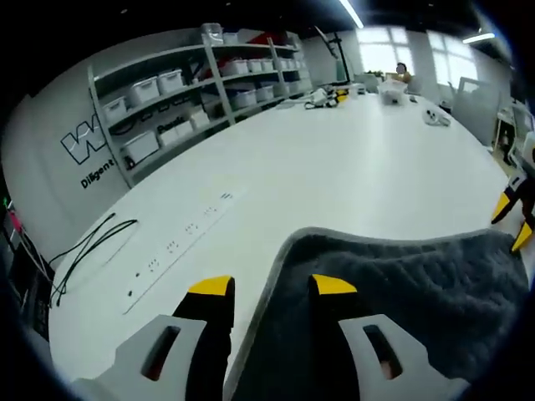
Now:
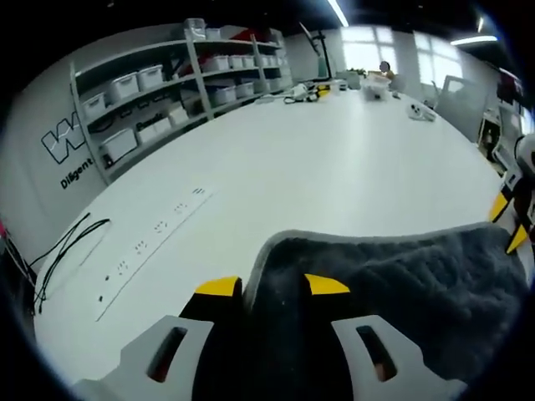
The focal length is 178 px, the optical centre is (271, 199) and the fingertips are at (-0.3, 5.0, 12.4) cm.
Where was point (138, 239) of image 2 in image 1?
[169, 239]
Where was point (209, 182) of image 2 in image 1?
[233, 184]
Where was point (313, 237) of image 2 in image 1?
[331, 235]
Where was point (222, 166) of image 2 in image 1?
[247, 172]
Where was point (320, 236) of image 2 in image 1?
[337, 234]
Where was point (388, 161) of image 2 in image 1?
[402, 168]
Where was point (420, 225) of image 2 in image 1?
[429, 230]
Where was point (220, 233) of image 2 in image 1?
[247, 235]
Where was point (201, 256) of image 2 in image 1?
[230, 255]
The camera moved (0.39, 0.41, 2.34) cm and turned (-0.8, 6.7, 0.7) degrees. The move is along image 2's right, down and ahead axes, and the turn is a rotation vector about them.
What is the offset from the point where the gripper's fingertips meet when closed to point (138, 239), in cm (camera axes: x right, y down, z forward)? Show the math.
Same point in image 1: (169, 239)
Lens distortion: too large to triangulate
Estimated depth ≈ 20.4 cm
Right of the camera ≈ -19.7 cm
Down from the camera ≈ 5.9 cm
From the fingertips = (right, down, depth) - fingertips = (-19.7, 5.9, 20.4) - (-0.3, 5.0, 12.4) = (-19.4, 0.9, 8.0) cm
Between the fingers? no
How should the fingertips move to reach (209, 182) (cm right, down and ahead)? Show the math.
Same point in image 1: (233, 184)
Lens distortion: small
With the camera's turn undone = (233, 184) rotated by (0.8, -6.7, -0.7) degrees = (210, 182)
Shift in x = 210 - 209 = 1 px, too small to triangulate
Estimated depth ≈ 28.5 cm
Right of the camera ≈ -10.4 cm
Down from the camera ≈ -2.9 cm
From the fingertips = (right, down, depth) - fingertips = (-10.4, -2.9, 28.5) - (-0.3, 5.0, 12.4) = (-10.1, -7.9, 16.1) cm
Between the fingers? no
